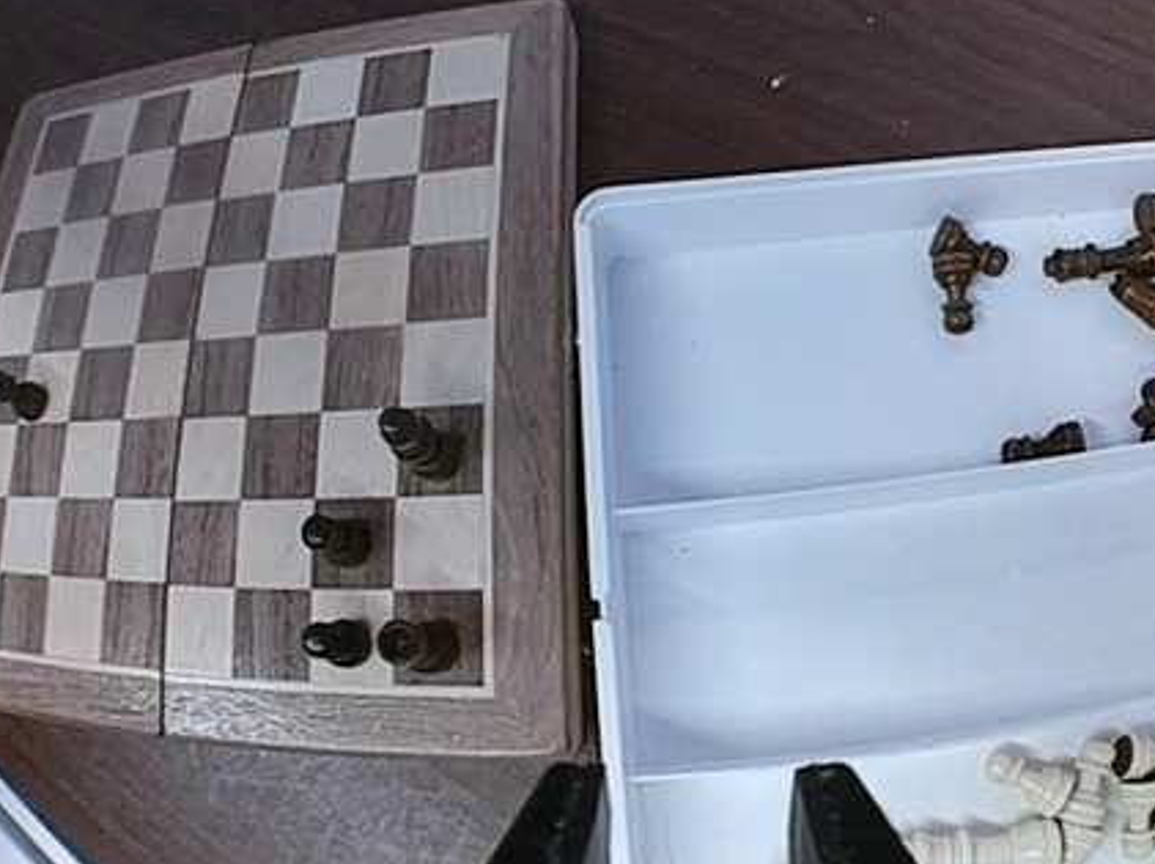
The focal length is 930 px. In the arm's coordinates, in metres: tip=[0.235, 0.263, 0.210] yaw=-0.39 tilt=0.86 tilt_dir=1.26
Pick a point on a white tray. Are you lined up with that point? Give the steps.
White tray: pixel (999, 497)
Spot straight below the gripper: (754, 751)
Error right in the image ≈ 0.085 m
Error up in the image ≈ 0.078 m
Image right, in the arm's axes = (cos(yaw), sin(yaw)) = (cos(-0.39), sin(-0.39)) = (0.925, -0.380)
Image up, in the arm's axes = (-sin(yaw), cos(yaw)) = (0.380, 0.925)
Move = error right * image right + error up * image up = 0.085 * (0.925, -0.380) + 0.078 * (0.380, 0.925) = (0.108, 0.040) m
Target = tip + move = (0.235, 0.263) + (0.108, 0.040) = (0.343, 0.303) m
Distance to move = sqrt(0.108^2 + 0.040^2) = 0.115 m
Lined up (within 0.02 m)? 0.115 >= 0.02, so no
